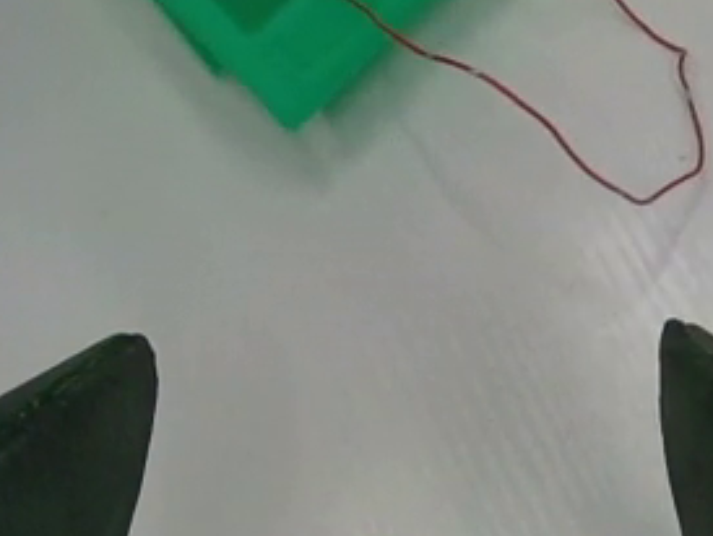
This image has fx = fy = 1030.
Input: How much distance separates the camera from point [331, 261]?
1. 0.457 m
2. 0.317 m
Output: 2.
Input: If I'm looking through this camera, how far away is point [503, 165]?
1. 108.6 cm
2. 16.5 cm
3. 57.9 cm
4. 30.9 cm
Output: 4.
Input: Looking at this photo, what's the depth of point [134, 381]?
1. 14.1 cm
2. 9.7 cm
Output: 1.
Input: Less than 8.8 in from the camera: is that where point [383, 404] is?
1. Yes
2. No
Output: 2.
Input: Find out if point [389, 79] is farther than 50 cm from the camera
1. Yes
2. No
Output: 2.
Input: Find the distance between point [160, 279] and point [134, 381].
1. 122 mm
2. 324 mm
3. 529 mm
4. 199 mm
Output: 4.
